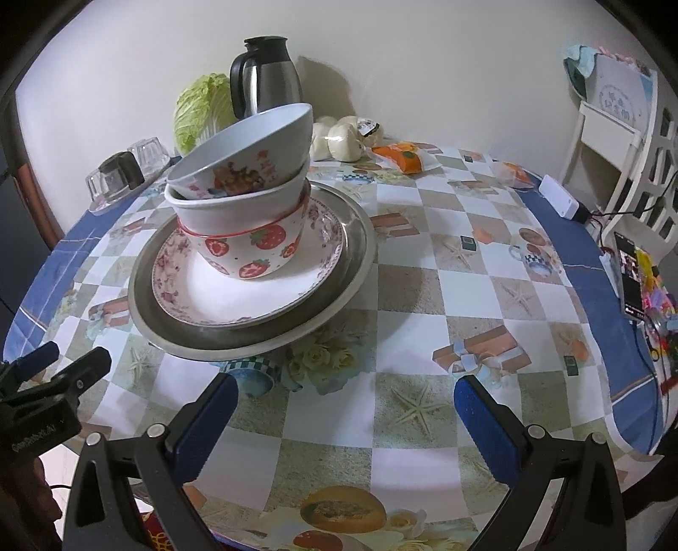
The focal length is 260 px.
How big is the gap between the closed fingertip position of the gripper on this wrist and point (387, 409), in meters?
0.079

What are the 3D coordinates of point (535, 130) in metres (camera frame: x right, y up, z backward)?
(0.495, 0.433, -0.425)

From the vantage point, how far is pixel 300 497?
0.140 meters

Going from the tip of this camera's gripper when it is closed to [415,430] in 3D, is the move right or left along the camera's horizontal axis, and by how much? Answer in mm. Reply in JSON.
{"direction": "right", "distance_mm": 53}

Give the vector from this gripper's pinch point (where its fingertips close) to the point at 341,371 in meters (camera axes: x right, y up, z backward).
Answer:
(-0.003, -0.022, -0.075)

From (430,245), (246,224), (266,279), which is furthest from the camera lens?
(430,245)

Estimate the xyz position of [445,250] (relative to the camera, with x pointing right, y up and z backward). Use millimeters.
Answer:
(122, 58, -293)

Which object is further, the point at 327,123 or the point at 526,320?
the point at 327,123

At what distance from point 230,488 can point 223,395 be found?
11.6 centimetres

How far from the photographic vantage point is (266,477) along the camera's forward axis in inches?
5.85

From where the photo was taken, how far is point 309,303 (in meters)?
0.175

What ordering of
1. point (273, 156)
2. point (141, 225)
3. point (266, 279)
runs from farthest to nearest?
point (141, 225) → point (266, 279) → point (273, 156)

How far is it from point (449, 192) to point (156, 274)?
426 mm

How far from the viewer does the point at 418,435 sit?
17.0 cm

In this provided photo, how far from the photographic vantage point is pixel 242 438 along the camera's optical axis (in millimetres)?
166

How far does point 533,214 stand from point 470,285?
0.268 metres

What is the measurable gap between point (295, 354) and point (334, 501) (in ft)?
0.401

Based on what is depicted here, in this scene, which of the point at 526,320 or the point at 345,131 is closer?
the point at 526,320

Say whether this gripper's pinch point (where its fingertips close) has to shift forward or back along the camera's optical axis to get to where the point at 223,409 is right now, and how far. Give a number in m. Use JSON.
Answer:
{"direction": "back", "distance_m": 0.038}

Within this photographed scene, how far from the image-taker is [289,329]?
0.526 feet

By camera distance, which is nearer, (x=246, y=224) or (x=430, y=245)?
(x=246, y=224)

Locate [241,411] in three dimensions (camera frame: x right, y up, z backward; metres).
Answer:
(-0.080, -0.089, -0.180)

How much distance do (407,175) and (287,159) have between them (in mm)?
341

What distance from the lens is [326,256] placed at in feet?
0.734

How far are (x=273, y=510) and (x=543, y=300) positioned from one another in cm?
34.5

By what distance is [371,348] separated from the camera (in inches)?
8.54

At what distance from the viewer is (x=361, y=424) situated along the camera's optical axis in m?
0.177
